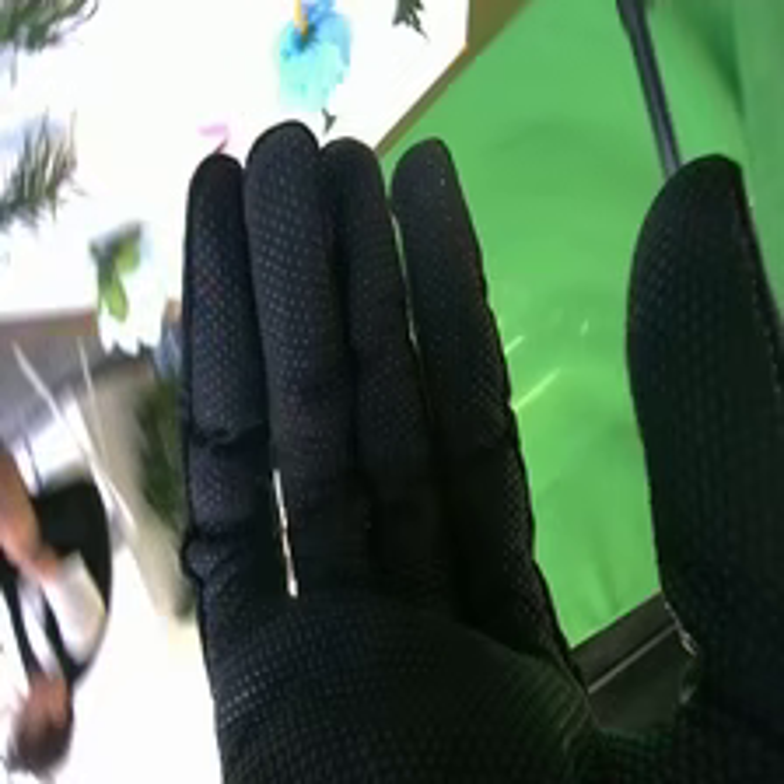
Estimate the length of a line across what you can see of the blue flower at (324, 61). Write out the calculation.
Actual size ≈ 3.6 cm
Endpoints: (281, 61), (348, 61)
Size in pixels = 348 - 281 = 67 px
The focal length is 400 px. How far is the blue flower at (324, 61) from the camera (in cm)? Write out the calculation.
Depth = focal length * actual size / size in pixels = 400 * 3.6 / 67 = 21.5 cm
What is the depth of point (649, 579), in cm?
141.7
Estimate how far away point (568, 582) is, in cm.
147.2
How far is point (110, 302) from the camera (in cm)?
23.9
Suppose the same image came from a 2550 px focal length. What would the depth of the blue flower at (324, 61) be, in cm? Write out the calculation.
Depth = focal length * actual size / size in pixels = 2550 * 3.6 / 67 = 137.0 cm
